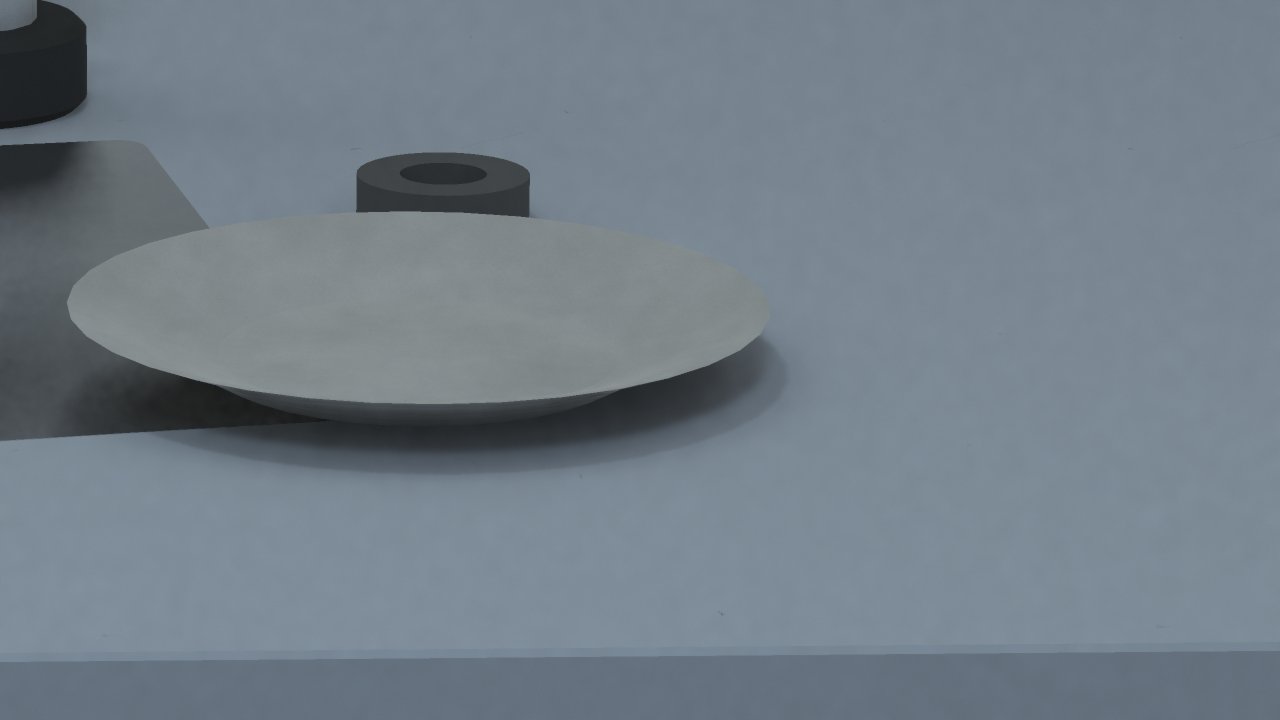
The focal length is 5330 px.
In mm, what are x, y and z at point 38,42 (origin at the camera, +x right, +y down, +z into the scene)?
(-234, -124, 2076)

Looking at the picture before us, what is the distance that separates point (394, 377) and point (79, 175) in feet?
0.98

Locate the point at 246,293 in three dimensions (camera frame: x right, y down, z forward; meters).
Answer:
(-0.135, -0.023, 1.827)

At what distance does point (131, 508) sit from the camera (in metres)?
1.63

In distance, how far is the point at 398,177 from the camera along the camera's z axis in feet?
6.38

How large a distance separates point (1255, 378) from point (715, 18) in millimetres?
555

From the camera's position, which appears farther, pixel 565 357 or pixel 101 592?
pixel 565 357

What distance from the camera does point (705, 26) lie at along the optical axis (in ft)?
7.47

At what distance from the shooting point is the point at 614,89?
216.3 cm

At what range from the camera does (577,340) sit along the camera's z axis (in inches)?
70.77

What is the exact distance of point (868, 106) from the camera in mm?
2144

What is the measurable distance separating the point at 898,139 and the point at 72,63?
1.068 feet

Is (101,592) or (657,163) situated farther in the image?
(657,163)

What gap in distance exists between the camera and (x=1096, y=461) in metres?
1.69

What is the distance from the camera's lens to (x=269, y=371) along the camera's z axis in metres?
1.75

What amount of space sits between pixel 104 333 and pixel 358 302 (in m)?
0.13
